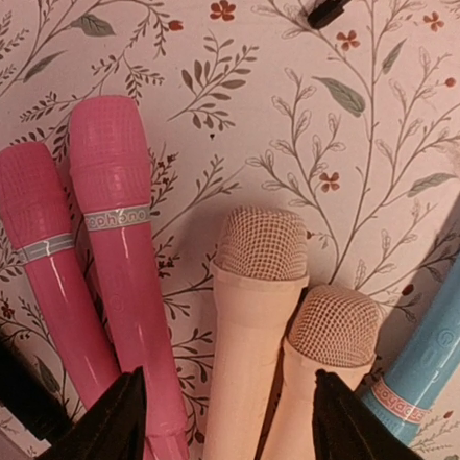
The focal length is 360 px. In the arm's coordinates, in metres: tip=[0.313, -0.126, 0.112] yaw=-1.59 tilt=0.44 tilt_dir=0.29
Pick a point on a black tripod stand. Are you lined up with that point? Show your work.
Black tripod stand: at (331, 8)
Spot straight below the gripper: (249, 318)
Gap right in the picture ≈ 0.047 m
Gap up in the picture ≈ 0.167 m
Picture right, in the arm's axes = (cos(yaw), sin(yaw)) = (cos(-1.59), sin(-1.59)) = (-0.019, -1.000)
Picture up, in the arm's axes = (-sin(yaw), cos(yaw)) = (1.000, -0.019)
Move = gap right * picture right + gap up * picture up = 0.047 * (-0.019, -1.000) + 0.167 * (1.000, -0.019) = (0.166, -0.050) m
Target = tip + move = (0.313, -0.126) + (0.166, -0.050) = (0.479, -0.176) m
Length of the move = sqrt(0.166^2 + (-0.050)^2) = 0.173 m
Lined up (within 0.02 m)? 0.173 >= 0.02, so no
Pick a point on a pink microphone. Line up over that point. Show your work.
Pink microphone: at (111, 170)
Spot straight below the gripper: (249, 318)
Gap right in the picture ≈ -0.069 m
Gap up in the picture ≈ 0.069 m
Picture right, in the arm's axes = (cos(yaw), sin(yaw)) = (cos(-1.59), sin(-1.59)) = (-0.019, -1.000)
Picture up, in the arm's axes = (-sin(yaw), cos(yaw)) = (1.000, -0.019)
Move = gap right * picture right + gap up * picture up = -0.069 * (-0.019, -1.000) + 0.069 * (1.000, -0.019) = (0.070, 0.068) m
Target = tip + move = (0.313, -0.126) + (0.070, 0.068) = (0.383, -0.058) m
Length of the move = sqrt(0.070^2 + 0.068^2) = 0.098 m
Already lined up (within 0.02 m)? 0.098 >= 0.02, so no
